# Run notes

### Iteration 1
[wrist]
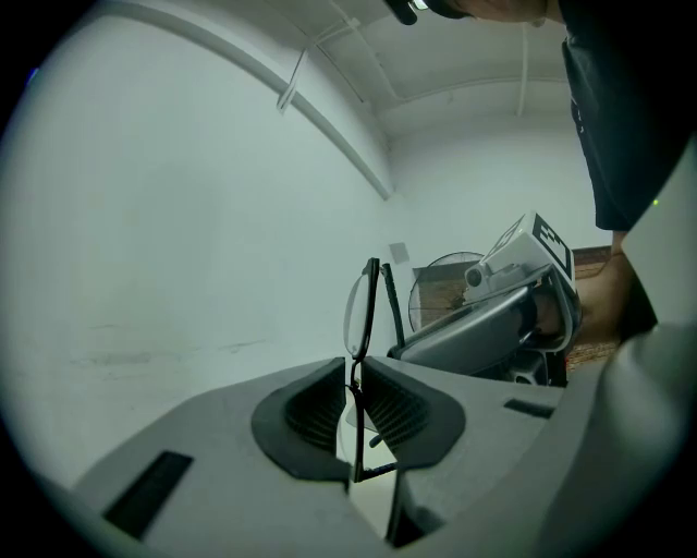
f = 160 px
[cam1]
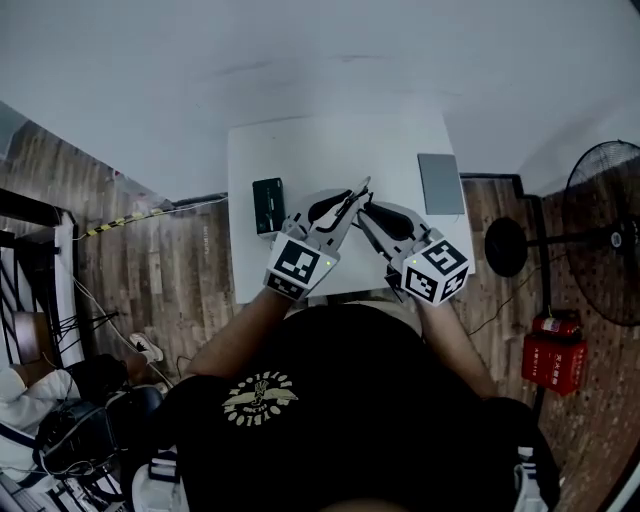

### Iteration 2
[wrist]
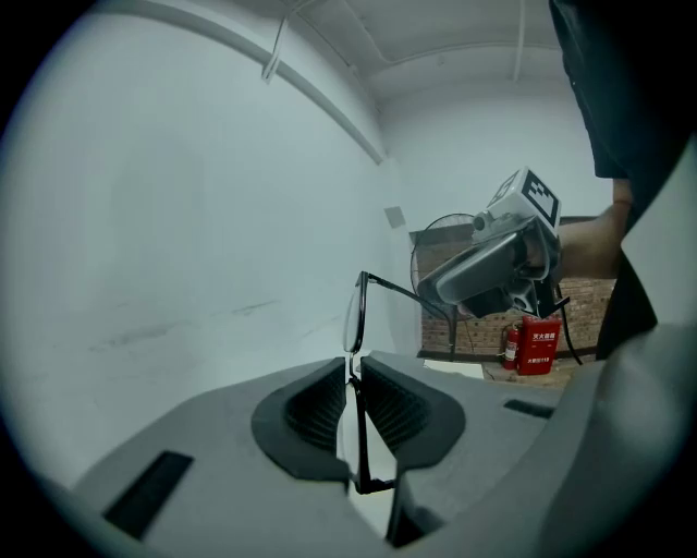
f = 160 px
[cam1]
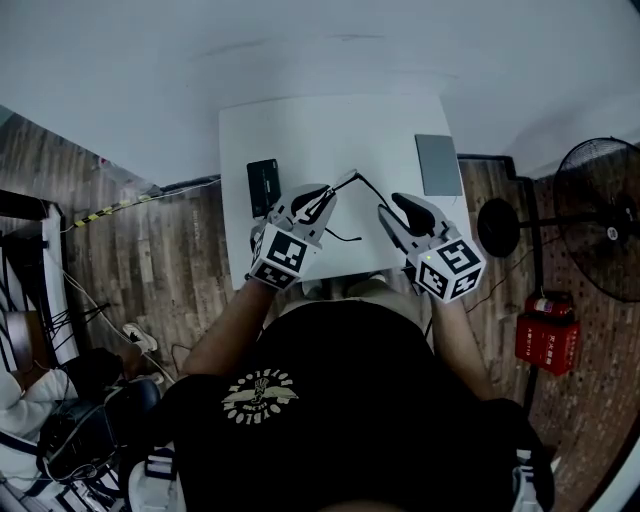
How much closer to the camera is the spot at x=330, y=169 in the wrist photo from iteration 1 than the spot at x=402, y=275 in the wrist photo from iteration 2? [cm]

74.3 cm

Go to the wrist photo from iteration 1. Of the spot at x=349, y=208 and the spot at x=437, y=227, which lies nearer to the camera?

the spot at x=349, y=208

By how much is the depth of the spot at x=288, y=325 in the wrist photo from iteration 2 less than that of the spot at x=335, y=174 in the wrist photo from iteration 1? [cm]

32.9 cm

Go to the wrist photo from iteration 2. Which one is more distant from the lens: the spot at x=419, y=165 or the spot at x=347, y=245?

the spot at x=419, y=165

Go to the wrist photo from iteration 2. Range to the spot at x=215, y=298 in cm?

about 35.3 cm

